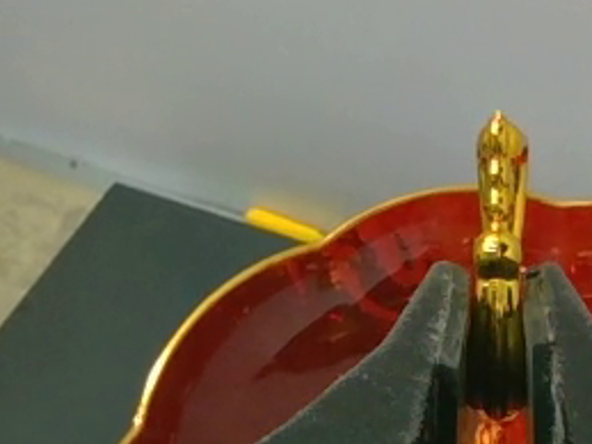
Prompt: what is distance of the spot at pixel [446, 5] to the camera
Use a full sentence.
Response: From the lens, the spot at pixel [446, 5] is about 47.9 cm away.

Prompt: Which of the spot at pixel [33, 179] and the spot at pixel [280, 159] is at the front, depth-wise? Use a full sentence.
Response: Looking at the spot at pixel [33, 179] and the spot at pixel [280, 159], the camera sits closer to the spot at pixel [280, 159].

Prompt: Give me the range from the camera to the spot at pixel [74, 316]. Use a full sentence.
Response: The spot at pixel [74, 316] lies at roughly 62.0 cm from the camera.

Prompt: depth from camera for the spot at pixel [254, 401]
Use a full sentence.
Response: The range from the camera to the spot at pixel [254, 401] is 22.8 cm.

Prompt: Who is nearer to the camera, the spot at pixel [195, 168] or the spot at pixel [12, 424]? Use a full sentence.
Response: In this photo, of the spot at pixel [195, 168] and the spot at pixel [12, 424], the one closer to the camera is the spot at pixel [12, 424].

Prompt: Measure how far the spot at pixel [195, 168] and the spot at pixel [74, 316] are from each other. Use a full sentence.
Response: The Euclidean distance from the spot at pixel [195, 168] to the spot at pixel [74, 316] measures 15.0 cm.

